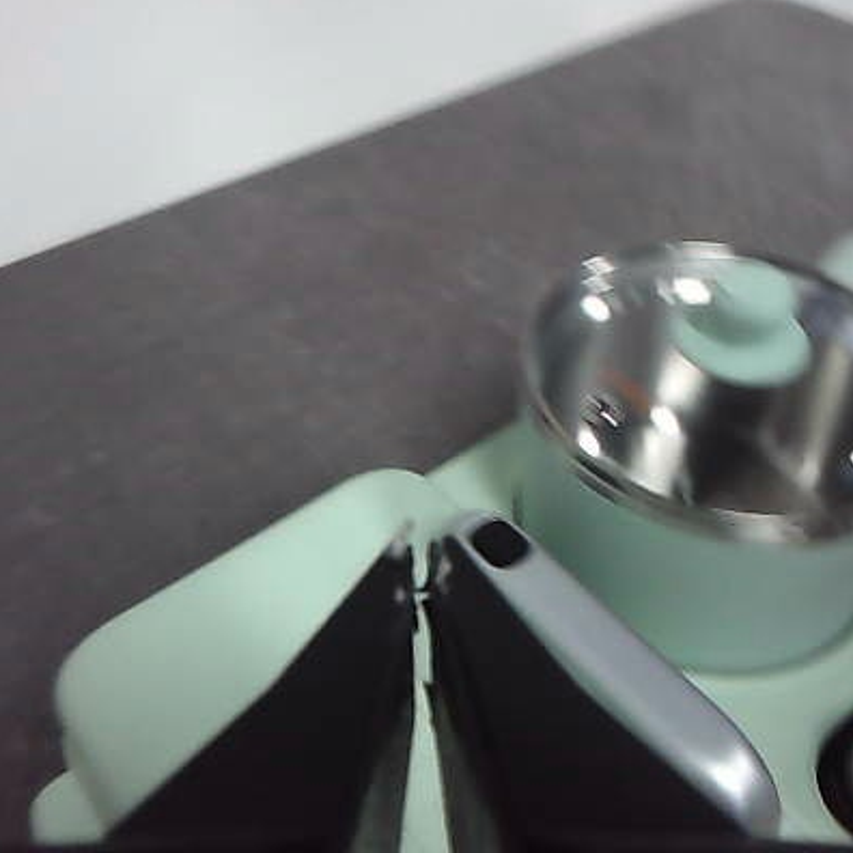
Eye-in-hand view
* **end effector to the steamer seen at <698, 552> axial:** 175 mm
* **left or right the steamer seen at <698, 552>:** Right
